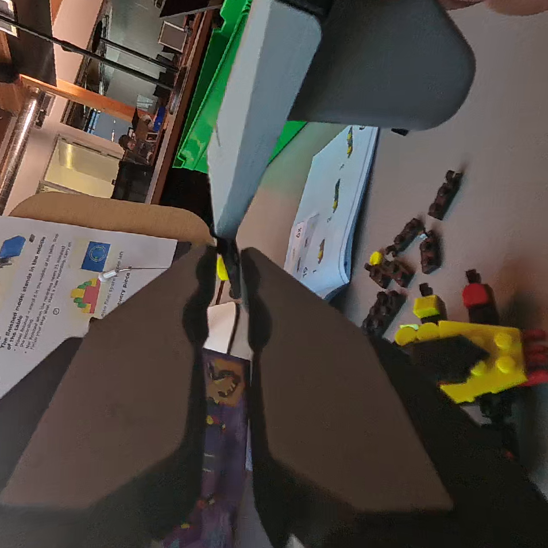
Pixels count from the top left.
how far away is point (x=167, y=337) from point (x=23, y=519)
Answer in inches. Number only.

1.6

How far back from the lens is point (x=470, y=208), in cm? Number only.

20.9

